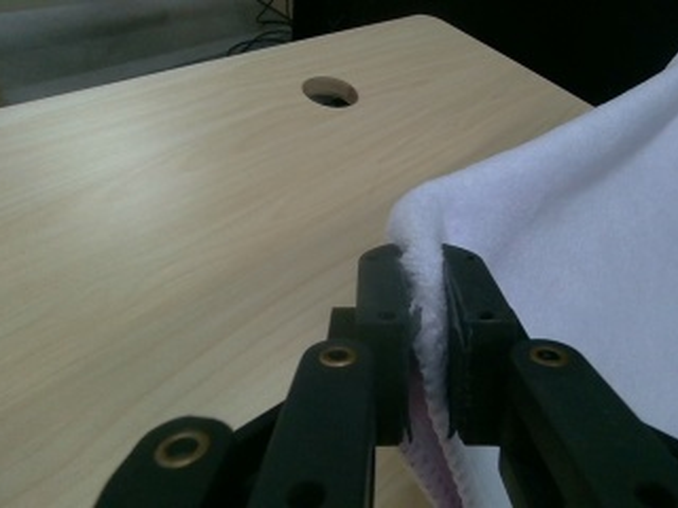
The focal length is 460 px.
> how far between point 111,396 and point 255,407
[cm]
6.2
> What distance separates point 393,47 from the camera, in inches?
19.0
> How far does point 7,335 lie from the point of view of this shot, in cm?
21.9
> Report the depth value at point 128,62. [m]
1.529
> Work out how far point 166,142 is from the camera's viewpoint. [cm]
32.3
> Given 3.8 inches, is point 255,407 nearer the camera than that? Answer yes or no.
No.
